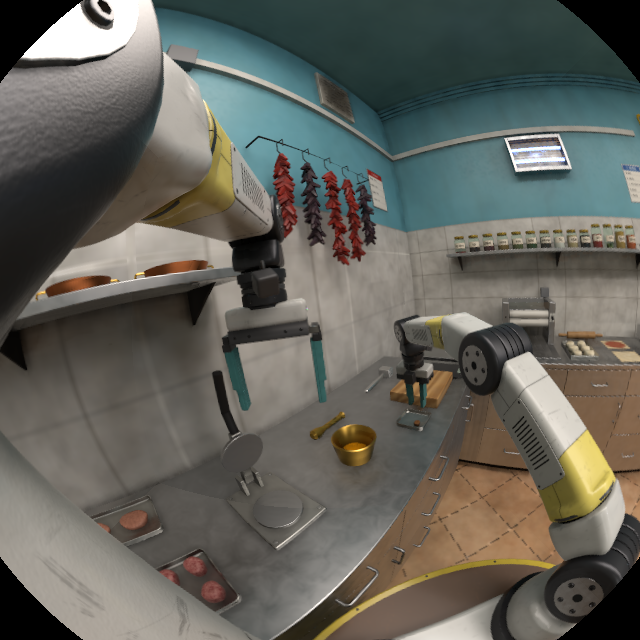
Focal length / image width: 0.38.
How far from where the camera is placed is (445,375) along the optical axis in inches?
39.64

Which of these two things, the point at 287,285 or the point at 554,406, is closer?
the point at 554,406

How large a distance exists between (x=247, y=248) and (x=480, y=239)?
6.204ft

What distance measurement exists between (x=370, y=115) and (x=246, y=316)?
2.332 m

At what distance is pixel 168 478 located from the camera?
1.859ft

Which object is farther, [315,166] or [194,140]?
[315,166]

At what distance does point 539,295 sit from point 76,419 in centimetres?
253.6

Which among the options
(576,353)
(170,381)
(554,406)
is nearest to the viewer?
(554,406)

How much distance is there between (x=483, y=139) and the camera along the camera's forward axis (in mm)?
1217

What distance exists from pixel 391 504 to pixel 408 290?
5.636 ft

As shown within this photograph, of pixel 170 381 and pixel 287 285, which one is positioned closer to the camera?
pixel 170 381

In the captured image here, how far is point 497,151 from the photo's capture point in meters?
1.186

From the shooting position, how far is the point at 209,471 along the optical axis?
62.6 centimetres

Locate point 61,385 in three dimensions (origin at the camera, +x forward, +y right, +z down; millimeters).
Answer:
(356, -697, 177)

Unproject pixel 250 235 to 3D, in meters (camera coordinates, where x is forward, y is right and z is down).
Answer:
(0.246, -0.077, -0.093)

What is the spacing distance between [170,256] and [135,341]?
0.274 m

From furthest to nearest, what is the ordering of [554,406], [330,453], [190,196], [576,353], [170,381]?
1. [576,353]
2. [330,453]
3. [170,381]
4. [554,406]
5. [190,196]

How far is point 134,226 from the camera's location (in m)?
0.517

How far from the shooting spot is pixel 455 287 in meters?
1.742

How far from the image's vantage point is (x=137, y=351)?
1.787ft

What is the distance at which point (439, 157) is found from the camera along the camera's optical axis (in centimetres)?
153.1

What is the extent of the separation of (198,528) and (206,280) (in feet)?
2.019

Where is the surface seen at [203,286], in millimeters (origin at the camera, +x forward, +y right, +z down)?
(552, -293, -84)
